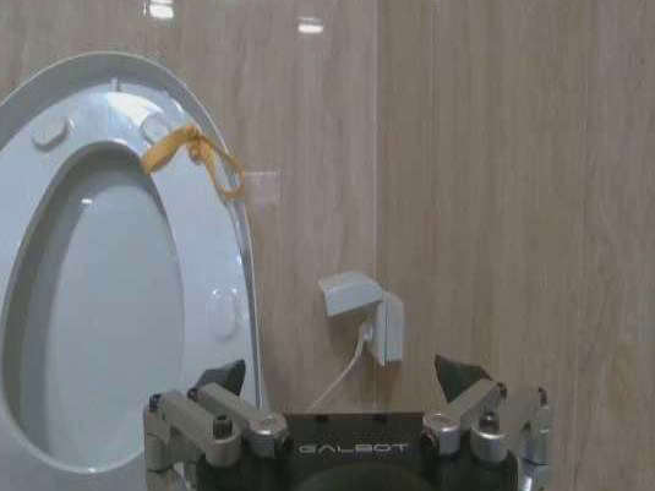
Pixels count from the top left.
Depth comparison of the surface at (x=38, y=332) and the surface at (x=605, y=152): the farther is the surface at (x=38, y=332).
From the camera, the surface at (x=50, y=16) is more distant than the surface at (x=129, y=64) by 6.9 in.
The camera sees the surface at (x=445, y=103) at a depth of 25.0 in.
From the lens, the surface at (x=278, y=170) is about 32.8 in away.
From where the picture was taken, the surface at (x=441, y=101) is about 25.3 in away.
